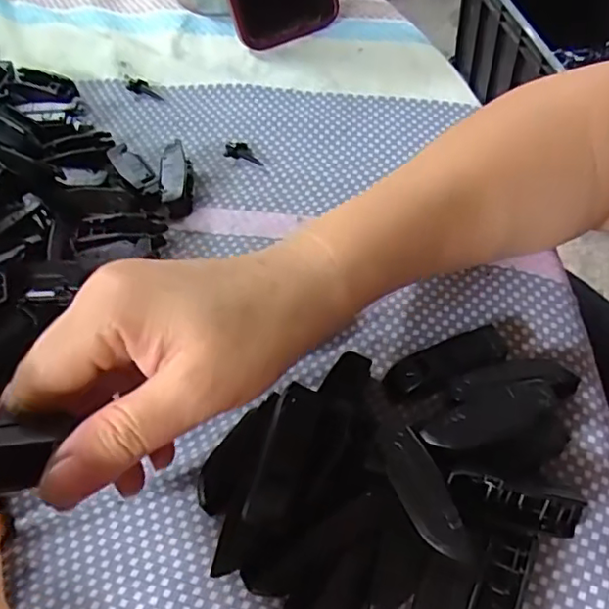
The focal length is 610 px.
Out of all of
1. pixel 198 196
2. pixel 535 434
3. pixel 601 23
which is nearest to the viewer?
pixel 535 434

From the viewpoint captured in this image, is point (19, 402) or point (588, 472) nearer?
point (19, 402)

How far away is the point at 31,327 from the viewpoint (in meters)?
0.280

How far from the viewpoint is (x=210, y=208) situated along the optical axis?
13.78 inches

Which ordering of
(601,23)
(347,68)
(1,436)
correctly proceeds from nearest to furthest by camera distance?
(1,436) < (347,68) < (601,23)

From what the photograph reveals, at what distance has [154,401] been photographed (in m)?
0.184

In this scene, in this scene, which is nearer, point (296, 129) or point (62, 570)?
point (62, 570)

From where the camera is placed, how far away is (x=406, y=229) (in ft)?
0.757

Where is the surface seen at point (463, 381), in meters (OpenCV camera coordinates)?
(0.068, 0.033, 0.259)

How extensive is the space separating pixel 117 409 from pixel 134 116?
270 millimetres

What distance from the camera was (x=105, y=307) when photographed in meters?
0.190

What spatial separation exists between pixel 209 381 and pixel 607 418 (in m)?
0.180

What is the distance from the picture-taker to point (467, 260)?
270 millimetres

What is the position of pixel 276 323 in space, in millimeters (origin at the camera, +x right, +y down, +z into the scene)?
(-9, 6, 199)

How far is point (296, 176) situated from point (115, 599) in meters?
0.236

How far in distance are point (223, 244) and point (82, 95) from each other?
17.5cm

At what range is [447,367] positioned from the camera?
264mm

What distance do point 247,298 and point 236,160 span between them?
0.629ft

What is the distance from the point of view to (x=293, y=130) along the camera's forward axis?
0.378 metres

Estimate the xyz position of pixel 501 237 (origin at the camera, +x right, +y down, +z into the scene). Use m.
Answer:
(0.089, -0.030, 0.272)

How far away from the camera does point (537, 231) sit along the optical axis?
28.0 cm

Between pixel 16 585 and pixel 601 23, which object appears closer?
pixel 16 585

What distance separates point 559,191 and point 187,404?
192 mm
